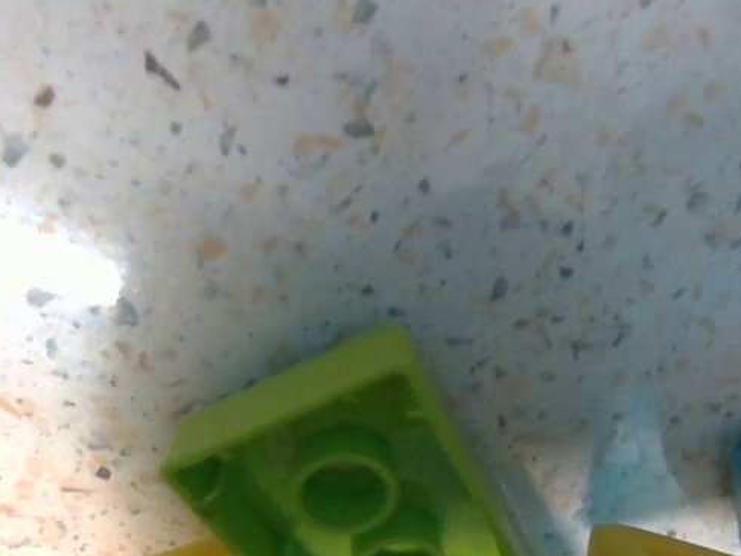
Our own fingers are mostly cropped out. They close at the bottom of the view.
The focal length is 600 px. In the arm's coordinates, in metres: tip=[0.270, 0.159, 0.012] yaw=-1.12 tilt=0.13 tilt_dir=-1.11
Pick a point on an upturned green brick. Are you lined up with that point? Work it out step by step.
Upturned green brick: at (355, 494)
Spot straight below the gripper: (434, 553)
Gap right in the picture ≈ -0.011 m
Gap up in the picture ≈ 0.020 m
Picture right, in the arm's axes = (cos(yaw), sin(yaw)) = (cos(-1.12), sin(-1.12)) = (0.436, -0.900)
Picture up, in the arm's axes = (-sin(yaw), cos(yaw)) = (0.900, 0.436)
Move = gap right × picture right + gap up × picture up = -0.011 × (0.436, -0.900) + 0.020 × (0.900, 0.436) = (0.013, 0.019) m
New position = tip + move = (0.270, 0.159) + (0.013, 0.019) = (0.283, 0.178) m
Distance to move = √(0.013² + 0.019²) = 0.023 m
Lined up (within 0.02 m)? 0.023 ≥ 0.02, so no
